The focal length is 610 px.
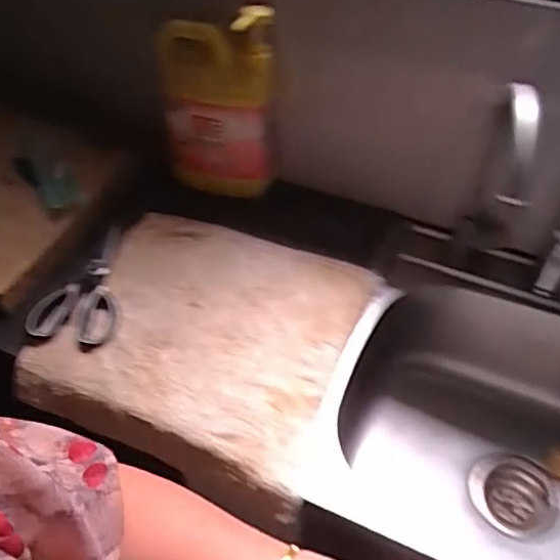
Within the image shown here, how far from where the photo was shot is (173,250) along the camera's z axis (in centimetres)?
77.4

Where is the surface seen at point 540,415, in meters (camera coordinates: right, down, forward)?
(0.333, 0.173, 0.785)

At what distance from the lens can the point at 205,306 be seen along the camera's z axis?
71.5 centimetres

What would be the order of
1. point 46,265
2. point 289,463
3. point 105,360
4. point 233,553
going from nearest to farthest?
point 233,553 → point 289,463 → point 105,360 → point 46,265

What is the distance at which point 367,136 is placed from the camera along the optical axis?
87.2 centimetres

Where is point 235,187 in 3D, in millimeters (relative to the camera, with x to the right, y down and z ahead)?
(-60, -125, 831)

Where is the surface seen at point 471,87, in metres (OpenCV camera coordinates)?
(0.241, -0.243, 0.777)

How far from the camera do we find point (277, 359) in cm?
66.7

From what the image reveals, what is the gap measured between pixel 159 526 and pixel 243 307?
360 mm

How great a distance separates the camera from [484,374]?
799 millimetres

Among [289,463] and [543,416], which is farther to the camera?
[543,416]

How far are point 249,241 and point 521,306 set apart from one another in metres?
0.350

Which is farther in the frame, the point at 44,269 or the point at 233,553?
the point at 44,269

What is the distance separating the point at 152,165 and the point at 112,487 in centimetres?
55.2

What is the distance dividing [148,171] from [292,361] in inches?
13.81

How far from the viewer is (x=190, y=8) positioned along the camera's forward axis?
800 millimetres

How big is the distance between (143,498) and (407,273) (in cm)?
49.6

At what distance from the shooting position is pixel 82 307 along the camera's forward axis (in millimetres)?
702

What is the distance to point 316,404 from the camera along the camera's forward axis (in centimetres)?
63.1

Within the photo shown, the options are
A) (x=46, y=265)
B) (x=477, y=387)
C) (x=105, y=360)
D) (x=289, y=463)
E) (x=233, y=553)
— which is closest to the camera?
(x=233, y=553)

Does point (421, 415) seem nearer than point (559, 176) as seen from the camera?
No

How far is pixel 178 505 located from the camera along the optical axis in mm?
392

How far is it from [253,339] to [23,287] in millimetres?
278
